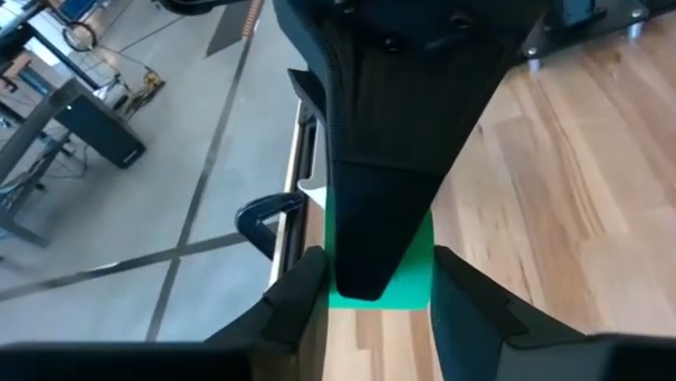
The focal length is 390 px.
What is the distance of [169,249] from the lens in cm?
219.9

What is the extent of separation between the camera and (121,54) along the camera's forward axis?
516.2 centimetres

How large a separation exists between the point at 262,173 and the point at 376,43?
2.178m

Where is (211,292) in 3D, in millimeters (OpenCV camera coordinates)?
(-597, 484, 1813)

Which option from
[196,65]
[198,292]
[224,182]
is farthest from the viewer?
[196,65]

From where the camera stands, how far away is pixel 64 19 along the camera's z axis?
4428mm

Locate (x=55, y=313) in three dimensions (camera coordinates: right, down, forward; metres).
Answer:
(-1.729, 0.755, 2.328)

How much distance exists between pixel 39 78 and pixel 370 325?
4206mm

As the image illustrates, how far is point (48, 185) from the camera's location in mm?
3641

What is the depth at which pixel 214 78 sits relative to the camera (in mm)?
3462

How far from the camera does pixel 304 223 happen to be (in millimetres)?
496

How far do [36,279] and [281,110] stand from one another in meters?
2.120

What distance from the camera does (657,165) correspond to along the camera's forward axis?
1.107 ft

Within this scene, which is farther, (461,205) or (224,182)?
(224,182)

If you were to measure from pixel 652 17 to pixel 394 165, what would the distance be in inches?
20.92

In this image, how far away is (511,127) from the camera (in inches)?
17.26

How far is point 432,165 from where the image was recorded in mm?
88

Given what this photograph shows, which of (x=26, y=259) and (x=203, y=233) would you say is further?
(x=26, y=259)

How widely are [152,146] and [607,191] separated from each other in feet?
11.052

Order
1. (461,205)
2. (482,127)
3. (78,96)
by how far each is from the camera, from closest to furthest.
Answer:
(461,205) → (482,127) → (78,96)

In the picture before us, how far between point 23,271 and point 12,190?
2.355ft

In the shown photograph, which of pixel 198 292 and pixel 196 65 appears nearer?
pixel 198 292

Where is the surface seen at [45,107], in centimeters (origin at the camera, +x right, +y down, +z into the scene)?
(-234.6, -66.7, 310.6)
